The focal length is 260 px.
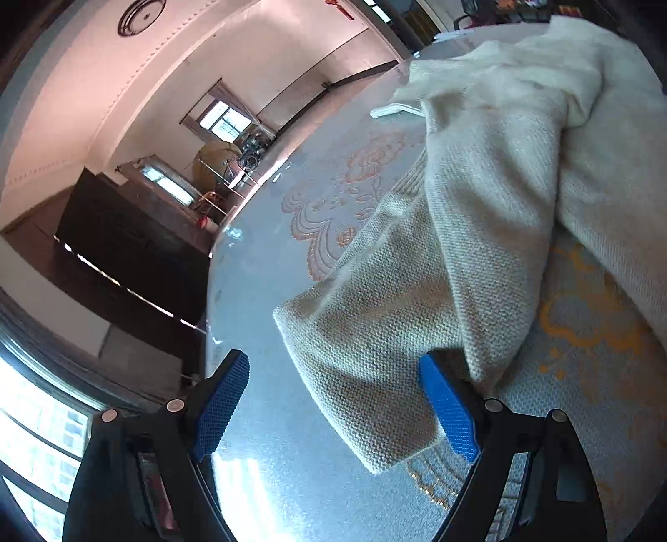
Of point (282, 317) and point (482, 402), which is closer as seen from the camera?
point (482, 402)

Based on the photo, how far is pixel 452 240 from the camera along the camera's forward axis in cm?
10.9

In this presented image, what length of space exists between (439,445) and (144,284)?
3.271 metres

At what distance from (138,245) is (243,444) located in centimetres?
302.8

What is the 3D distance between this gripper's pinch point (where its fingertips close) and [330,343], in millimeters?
14

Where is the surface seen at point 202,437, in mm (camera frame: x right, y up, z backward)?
(-40, -47, -60)

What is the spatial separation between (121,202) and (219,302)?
285.4cm

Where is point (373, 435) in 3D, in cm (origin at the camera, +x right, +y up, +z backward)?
(1.7, -6.4, -9.3)

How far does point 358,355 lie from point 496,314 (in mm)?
62

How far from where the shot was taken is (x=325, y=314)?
128 millimetres

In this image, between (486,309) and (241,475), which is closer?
(486,309)

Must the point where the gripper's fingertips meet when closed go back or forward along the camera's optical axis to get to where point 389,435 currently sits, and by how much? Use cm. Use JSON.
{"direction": "back", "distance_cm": 3.9}

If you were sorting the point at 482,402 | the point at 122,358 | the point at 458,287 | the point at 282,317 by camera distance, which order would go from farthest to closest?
the point at 122,358
the point at 282,317
the point at 458,287
the point at 482,402

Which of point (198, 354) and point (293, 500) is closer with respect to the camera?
point (293, 500)

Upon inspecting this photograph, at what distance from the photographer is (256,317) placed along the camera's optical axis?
0.796 feet

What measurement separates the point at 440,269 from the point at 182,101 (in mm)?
5705

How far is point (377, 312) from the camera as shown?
12.0 centimetres

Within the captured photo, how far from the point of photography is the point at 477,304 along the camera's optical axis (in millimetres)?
91

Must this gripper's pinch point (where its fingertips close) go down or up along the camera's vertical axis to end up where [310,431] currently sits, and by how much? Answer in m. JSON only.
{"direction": "down", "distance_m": 0.055}

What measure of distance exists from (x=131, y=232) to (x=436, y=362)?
313.5 cm

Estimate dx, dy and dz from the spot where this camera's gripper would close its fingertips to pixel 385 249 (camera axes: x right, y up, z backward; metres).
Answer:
(0.029, 0.053, -0.006)

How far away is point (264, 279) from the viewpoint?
27.2 centimetres

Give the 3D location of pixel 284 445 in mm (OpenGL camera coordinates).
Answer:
(-32, -106, -141)

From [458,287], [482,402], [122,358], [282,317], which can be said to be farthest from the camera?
[122,358]

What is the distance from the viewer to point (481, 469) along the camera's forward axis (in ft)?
0.142

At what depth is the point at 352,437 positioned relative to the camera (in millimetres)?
95

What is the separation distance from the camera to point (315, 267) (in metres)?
0.216
